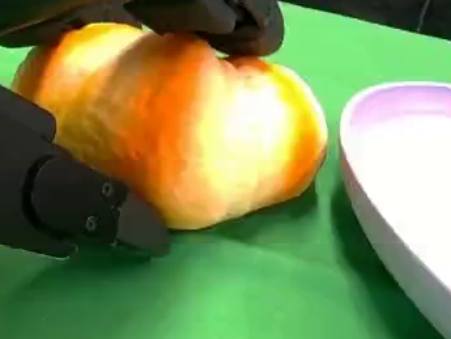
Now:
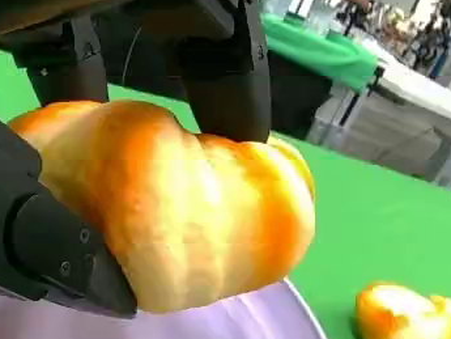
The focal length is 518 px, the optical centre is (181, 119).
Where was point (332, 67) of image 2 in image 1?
out of view
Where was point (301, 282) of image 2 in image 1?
out of view
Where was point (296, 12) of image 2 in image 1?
out of view
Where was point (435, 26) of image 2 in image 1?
out of view
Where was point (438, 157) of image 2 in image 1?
out of view
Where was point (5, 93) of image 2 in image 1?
[360, 51]
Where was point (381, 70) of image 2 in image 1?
out of view
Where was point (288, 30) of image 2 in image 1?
out of view
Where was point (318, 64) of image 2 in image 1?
out of view
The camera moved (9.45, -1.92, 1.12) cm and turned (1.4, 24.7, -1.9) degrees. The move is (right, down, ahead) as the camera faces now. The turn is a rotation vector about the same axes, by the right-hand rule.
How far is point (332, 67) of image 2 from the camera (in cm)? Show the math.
In image 1: out of view, so can't triangulate
Depth by eye: about 91.0 cm
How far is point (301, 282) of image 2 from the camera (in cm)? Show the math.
In image 1: out of view, so can't triangulate
Depth by eye: about 29.2 cm
